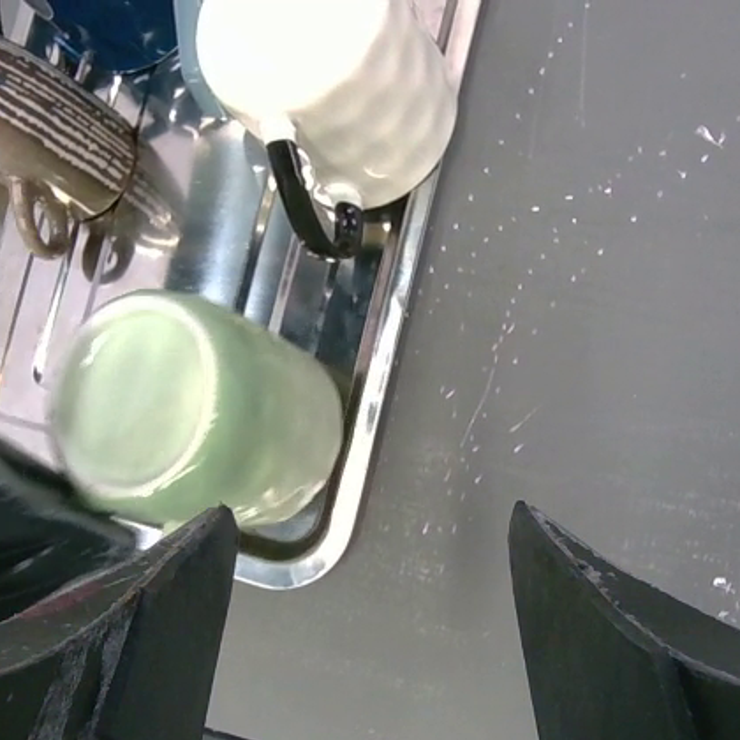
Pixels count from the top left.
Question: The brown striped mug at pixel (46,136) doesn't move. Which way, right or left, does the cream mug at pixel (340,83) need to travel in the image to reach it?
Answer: left

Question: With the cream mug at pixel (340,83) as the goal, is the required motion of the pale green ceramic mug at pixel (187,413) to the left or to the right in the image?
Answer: right

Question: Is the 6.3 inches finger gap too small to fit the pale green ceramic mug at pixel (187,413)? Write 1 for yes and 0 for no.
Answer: 0

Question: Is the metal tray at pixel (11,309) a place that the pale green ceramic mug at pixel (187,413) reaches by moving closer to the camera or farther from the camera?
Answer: farther

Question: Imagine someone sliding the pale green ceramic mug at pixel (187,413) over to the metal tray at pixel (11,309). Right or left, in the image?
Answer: left

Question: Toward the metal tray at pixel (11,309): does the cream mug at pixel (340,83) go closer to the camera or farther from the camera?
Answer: farther

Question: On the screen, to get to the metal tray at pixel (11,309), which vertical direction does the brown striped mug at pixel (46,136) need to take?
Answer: down

